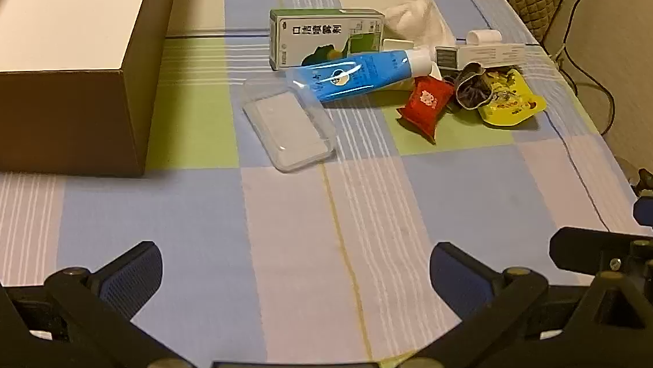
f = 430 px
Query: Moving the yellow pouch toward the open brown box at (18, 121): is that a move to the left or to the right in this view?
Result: Left.
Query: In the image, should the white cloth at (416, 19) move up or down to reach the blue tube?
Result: Down.
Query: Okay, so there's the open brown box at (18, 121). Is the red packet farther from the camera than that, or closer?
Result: Farther.
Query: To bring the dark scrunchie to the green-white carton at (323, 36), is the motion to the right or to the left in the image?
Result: Left.
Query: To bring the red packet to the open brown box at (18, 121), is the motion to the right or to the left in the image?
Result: Left.
